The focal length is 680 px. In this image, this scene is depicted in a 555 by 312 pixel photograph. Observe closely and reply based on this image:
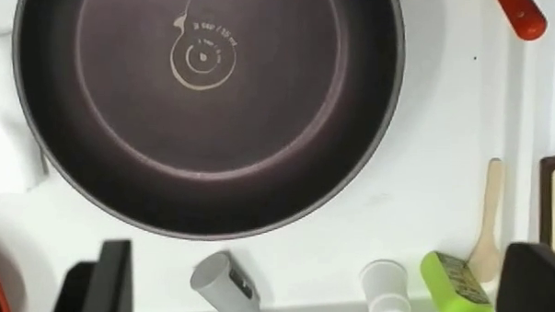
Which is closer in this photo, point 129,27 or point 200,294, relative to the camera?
point 129,27

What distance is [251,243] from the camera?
0.665 metres

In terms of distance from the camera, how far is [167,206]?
1.999 feet

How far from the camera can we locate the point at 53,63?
1.866ft

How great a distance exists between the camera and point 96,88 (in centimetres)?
59.5

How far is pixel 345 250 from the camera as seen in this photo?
671 mm

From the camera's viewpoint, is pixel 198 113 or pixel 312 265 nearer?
pixel 198 113

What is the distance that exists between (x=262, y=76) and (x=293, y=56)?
0.103 ft

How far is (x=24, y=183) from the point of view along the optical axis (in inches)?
23.63

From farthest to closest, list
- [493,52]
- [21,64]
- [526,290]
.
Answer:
[493,52] > [21,64] > [526,290]

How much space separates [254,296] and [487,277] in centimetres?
22.2

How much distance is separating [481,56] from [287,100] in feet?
0.542

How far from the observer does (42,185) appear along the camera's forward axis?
64.4 cm

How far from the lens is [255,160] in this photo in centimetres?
62.7

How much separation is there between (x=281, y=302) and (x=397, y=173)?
17.8 centimetres

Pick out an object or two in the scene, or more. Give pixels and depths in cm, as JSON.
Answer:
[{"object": "green bottle", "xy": [456, 292], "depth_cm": 59.6}, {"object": "white shaker", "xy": [384, 292], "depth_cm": 63.4}, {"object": "grey cylinder", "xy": [227, 288], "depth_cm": 63.7}, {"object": "black pan", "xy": [207, 40], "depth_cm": 58.5}]

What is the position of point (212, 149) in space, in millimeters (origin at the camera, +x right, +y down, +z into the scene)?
(-61, -6, 622)

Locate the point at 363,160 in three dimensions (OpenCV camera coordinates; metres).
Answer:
(0.068, 0.004, 0.570)
